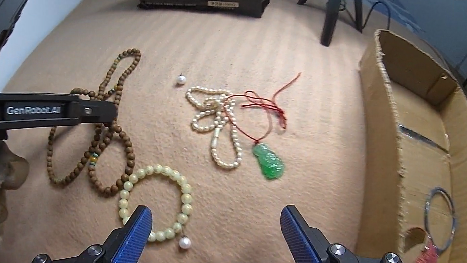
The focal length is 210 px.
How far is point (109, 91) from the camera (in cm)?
20.3
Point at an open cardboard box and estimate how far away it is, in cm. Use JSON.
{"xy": [385, 117], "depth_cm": 11.4}
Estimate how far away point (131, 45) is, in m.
0.241
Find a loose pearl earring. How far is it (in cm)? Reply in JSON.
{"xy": [181, 79], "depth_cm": 19.6}
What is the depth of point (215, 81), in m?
0.198
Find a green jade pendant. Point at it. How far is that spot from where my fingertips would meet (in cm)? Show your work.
Where the fingertips would meet: at (218, 210), depth ≈ 12.9 cm
Green jade pendant: at (269, 161), depth ≈ 15.7 cm
Ahead = object depth - fingertip depth = 15.7 - 12.9 = 2.8 cm
Right of the fingertips ≈ 4.0 cm
Down from the fingertips ≈ -3.0 cm
Straight-line distance = sqrt(ahead^2 + right^2 + down^2) = sqrt(2.8^2 + 4.0^2 + (-3.0)^2) = 5.7 cm
